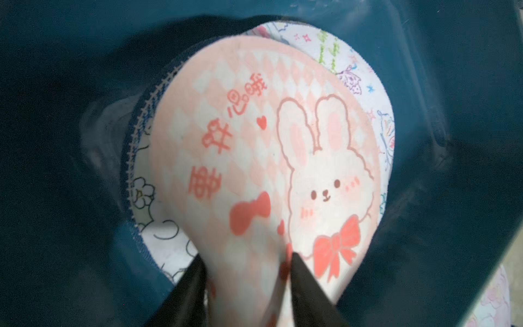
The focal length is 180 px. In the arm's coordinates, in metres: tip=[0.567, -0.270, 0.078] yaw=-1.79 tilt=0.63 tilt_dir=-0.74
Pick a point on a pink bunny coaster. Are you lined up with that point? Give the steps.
Pink bunny coaster: pixel (283, 170)
Where the gripper would land if lowered straight down: (256, 263)
Error right in the image ≈ 0.018 m
Error up in the image ≈ 0.045 m
Image right, in the arm's axes = (cos(yaw), sin(yaw)) = (cos(-1.79), sin(-1.79)) = (-0.217, -0.976)
Image up, in the arm's axes = (-sin(yaw), cos(yaw)) = (0.976, -0.217)
Move = error right × image right + error up × image up = 0.018 × (-0.217, -0.976) + 0.045 × (0.976, -0.217) = (0.040, -0.027) m
Target = tip + move = (0.567, -0.270) + (0.040, -0.027) = (0.607, -0.297) m
Length of the move = √(0.040² + (-0.027)²) = 0.048 m
Lined up (within 0.02 m)? 0.048 ≥ 0.02, so no
